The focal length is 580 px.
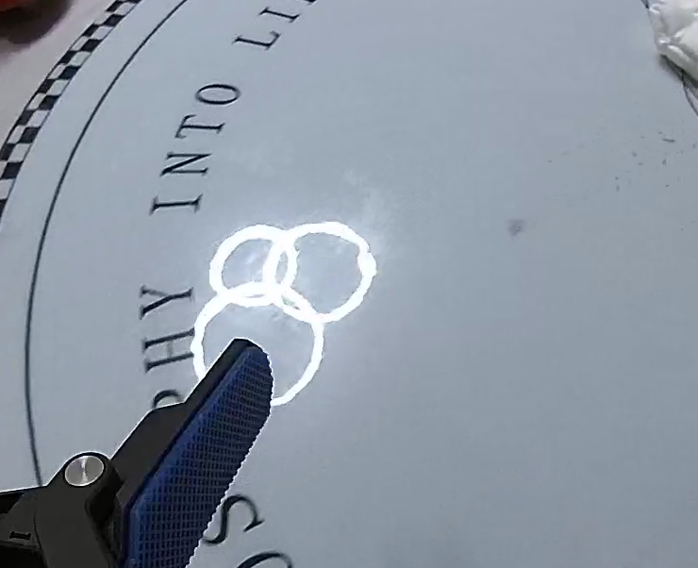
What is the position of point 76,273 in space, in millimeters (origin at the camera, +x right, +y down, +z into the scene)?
(-121, -1, 237)

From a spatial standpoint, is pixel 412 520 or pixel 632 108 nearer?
pixel 412 520

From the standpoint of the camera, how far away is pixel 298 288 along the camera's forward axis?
219 mm

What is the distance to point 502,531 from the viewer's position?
0.168m

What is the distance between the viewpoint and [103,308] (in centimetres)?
22.7

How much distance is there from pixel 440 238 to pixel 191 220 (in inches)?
4.12

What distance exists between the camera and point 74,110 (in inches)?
11.26

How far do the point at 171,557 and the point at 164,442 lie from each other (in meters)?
0.018

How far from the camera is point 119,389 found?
20.9 centimetres

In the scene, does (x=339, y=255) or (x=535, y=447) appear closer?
(x=535, y=447)

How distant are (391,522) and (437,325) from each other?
0.233 ft

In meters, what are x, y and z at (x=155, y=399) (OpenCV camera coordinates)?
(-0.073, 0.043, 0.206)

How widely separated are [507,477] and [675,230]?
0.393 feet

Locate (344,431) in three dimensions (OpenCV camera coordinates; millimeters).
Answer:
(-3, 49, 191)

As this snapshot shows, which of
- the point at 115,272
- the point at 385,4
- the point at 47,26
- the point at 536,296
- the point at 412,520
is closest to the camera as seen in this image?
the point at 412,520

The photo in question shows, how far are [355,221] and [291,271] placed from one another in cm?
3.2

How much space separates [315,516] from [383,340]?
0.066m

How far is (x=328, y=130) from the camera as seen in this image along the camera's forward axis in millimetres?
253

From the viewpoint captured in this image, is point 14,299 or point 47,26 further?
point 47,26

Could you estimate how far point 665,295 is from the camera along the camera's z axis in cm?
19.4

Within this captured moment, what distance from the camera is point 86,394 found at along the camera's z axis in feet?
0.690

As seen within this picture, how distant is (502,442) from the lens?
181 millimetres

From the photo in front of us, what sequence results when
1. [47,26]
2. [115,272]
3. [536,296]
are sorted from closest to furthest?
[536,296], [115,272], [47,26]
